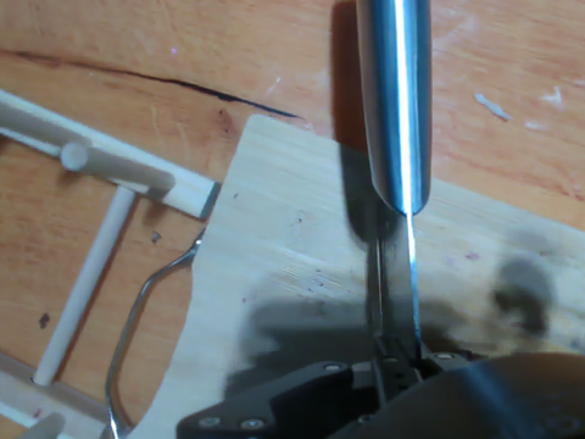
Tell me the distance from the viewpoint to the spot at 230,317.
1. 17.6 cm
2. 25.4 cm
2. 25.4 cm
Is the spot at 386,62 nearer the camera than the spot at 160,61 is?
1. No
2. Yes
2. Yes
What's the camera's distance to the spot at 207,204?
1. 19.1 cm
2. 38.0 cm
3. 27.0 cm
3. 27.0 cm
